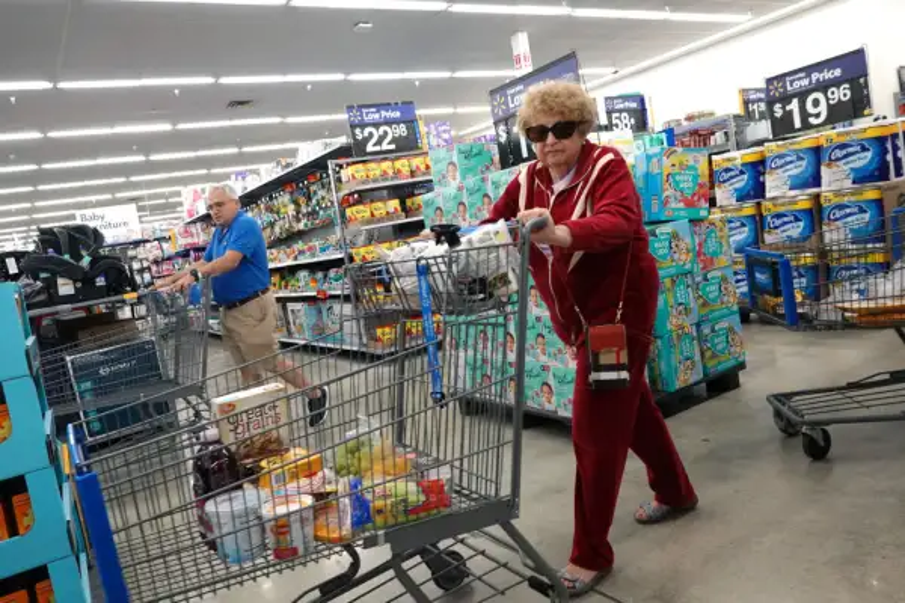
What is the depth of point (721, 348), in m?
4.086
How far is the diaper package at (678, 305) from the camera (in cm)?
377.7
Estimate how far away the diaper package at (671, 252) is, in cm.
374.6
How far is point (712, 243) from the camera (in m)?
4.039
